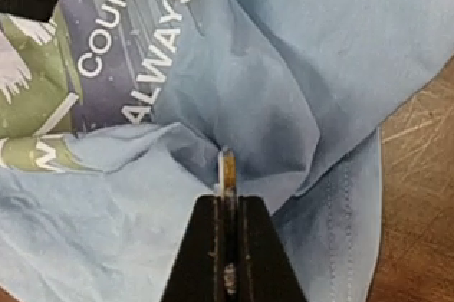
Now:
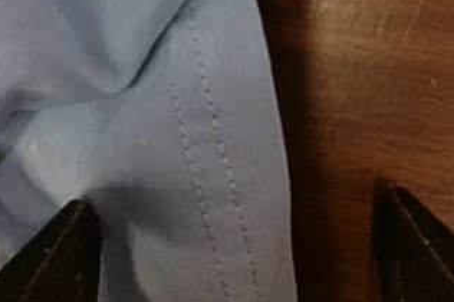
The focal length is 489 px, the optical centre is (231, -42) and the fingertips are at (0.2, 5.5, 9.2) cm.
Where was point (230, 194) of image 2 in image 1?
[348, 256]
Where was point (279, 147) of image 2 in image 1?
[377, 235]
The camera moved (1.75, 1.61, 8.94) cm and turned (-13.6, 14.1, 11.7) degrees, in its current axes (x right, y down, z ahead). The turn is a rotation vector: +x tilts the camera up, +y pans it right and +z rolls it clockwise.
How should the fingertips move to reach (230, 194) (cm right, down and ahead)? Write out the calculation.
Match in image 1: (348, 256)
Lens distortion: too large to triangulate
Depth: about 8.8 cm
Right of the camera: about 0.0 cm
Down from the camera: about 4.6 cm
Offset = (right, down, depth) - fingertips = (0.0, 4.6, 8.8) - (0.2, 5.5, 9.2) = (-0.2, -0.9, -0.4) cm
Between the fingers? yes
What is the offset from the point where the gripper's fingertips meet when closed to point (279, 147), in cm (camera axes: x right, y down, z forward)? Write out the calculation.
Match in image 1: (377, 235)
Lens distortion: too large to triangulate
Depth: about 9.0 cm
Right of the camera: about 0.9 cm
Down from the camera: about 3.7 cm
Offset = (right, down, depth) - fingertips = (0.9, 3.7, 9.0) - (0.2, 5.5, 9.2) = (0.7, -1.8, -0.2) cm
Between the fingers? maybe
